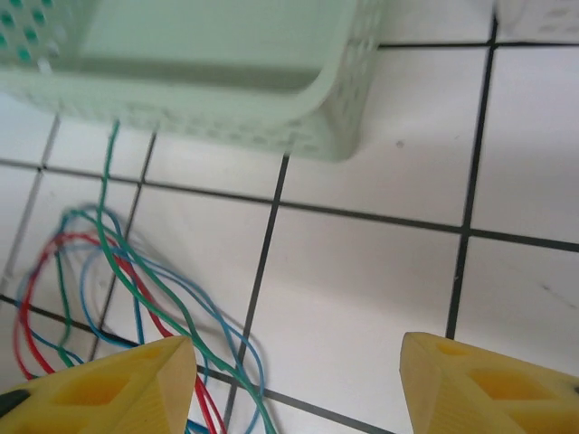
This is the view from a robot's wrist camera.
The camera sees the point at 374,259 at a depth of 18.1 cm.
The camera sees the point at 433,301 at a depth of 16.8 cm.
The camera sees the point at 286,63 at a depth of 22.0 cm.
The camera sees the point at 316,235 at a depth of 19.3 cm.
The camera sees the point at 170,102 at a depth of 13.8 cm.
